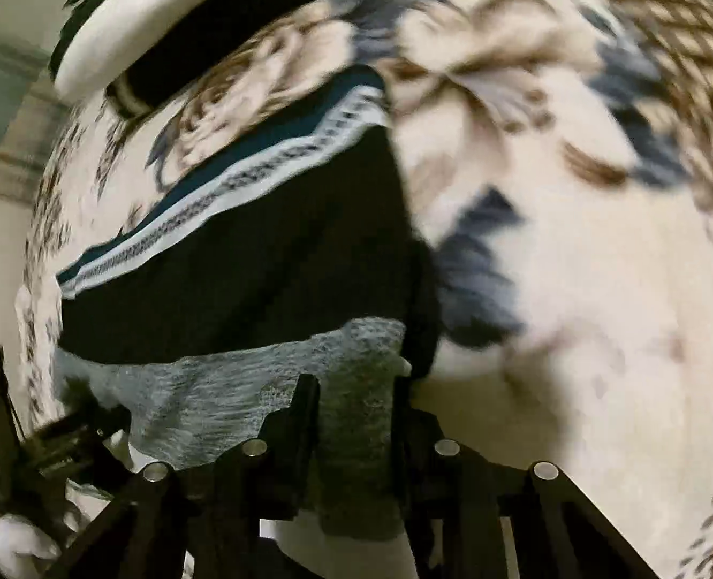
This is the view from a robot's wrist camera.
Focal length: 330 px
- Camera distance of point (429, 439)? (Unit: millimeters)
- 82 millimeters.
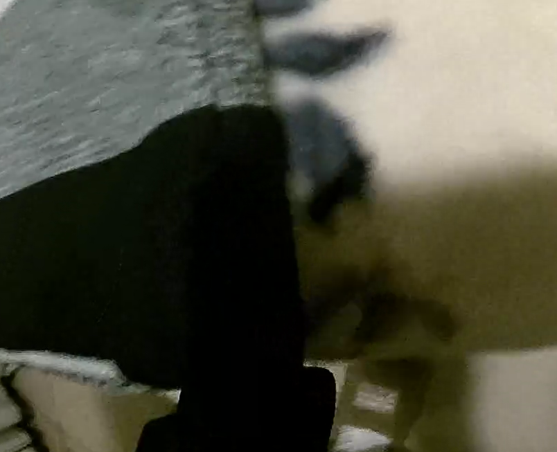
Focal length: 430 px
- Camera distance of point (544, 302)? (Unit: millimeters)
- 88 millimeters.
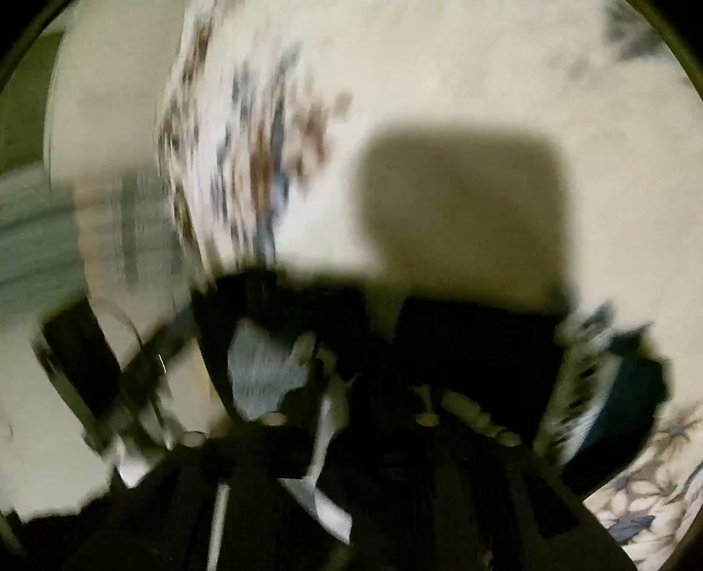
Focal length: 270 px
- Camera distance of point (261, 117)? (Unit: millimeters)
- 196 millimeters.
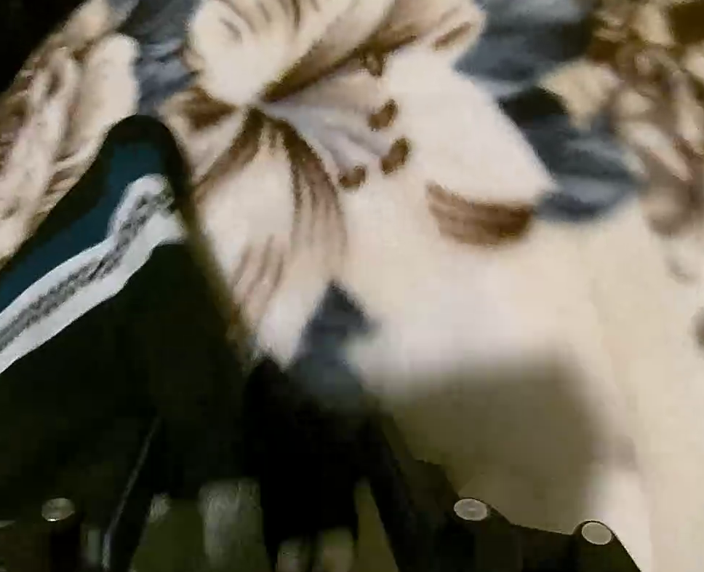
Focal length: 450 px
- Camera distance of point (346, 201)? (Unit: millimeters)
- 148 millimeters.
